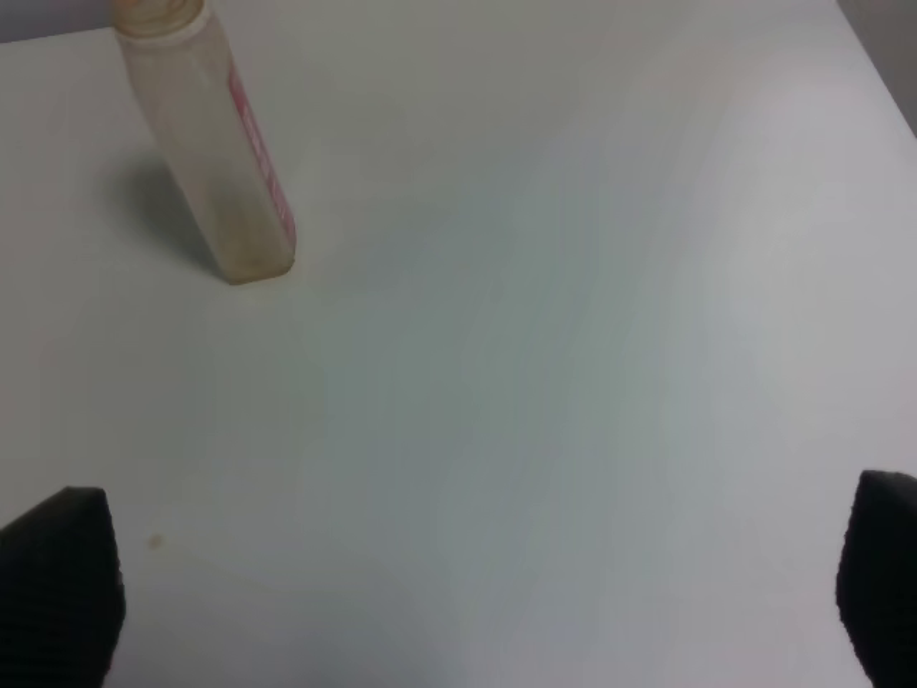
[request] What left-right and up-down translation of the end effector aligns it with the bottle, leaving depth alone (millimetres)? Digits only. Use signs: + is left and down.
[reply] (+107, -41)
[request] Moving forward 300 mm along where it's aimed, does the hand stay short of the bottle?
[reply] no
